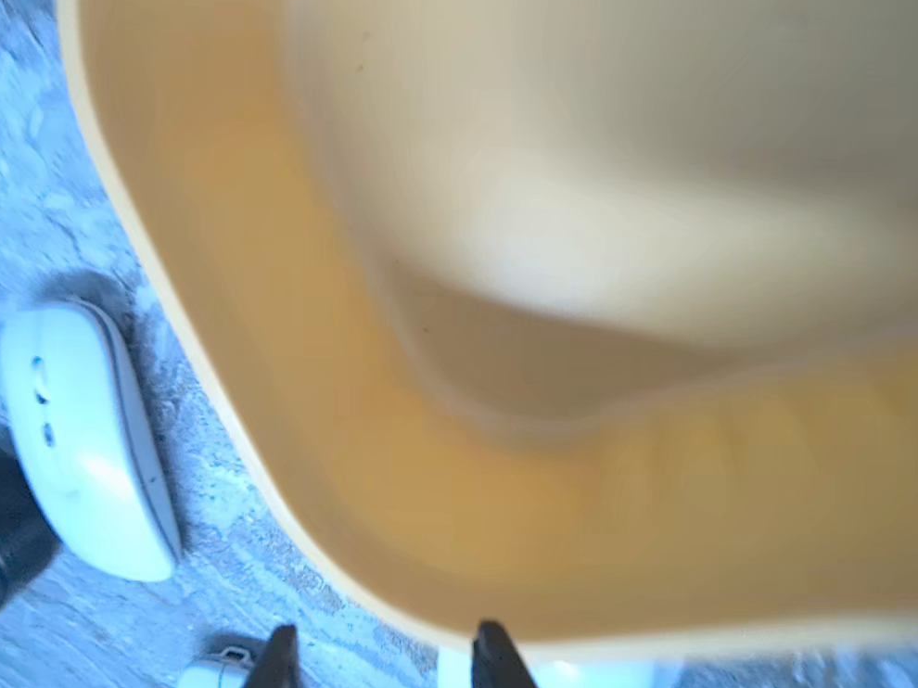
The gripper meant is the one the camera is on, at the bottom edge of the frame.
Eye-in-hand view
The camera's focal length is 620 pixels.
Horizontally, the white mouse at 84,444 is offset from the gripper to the left.
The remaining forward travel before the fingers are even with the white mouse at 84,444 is 114 millimeters.
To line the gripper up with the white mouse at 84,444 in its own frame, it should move 112 millimeters left and 52 millimeters down.
